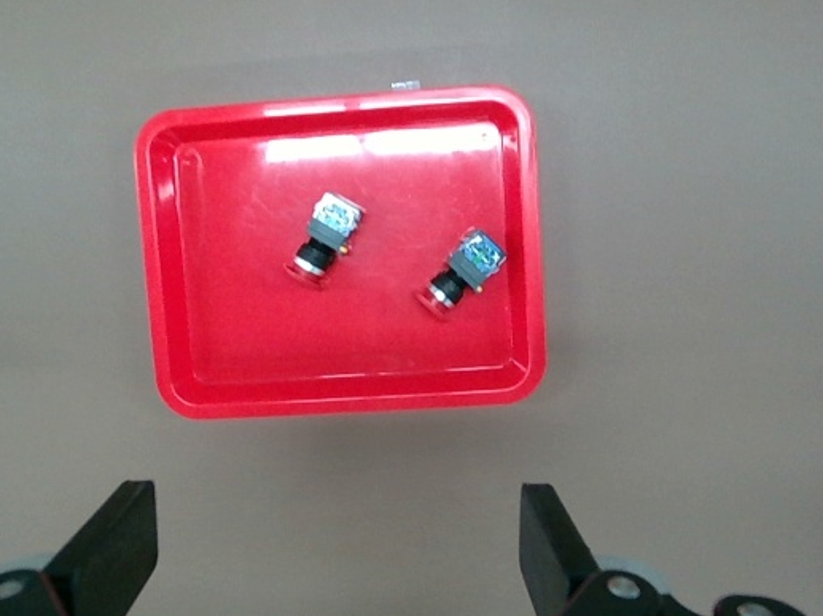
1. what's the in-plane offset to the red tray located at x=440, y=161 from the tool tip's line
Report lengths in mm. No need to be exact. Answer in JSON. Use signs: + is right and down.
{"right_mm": 62, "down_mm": -117}
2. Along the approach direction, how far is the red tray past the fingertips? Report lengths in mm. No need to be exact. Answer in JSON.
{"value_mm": 378}
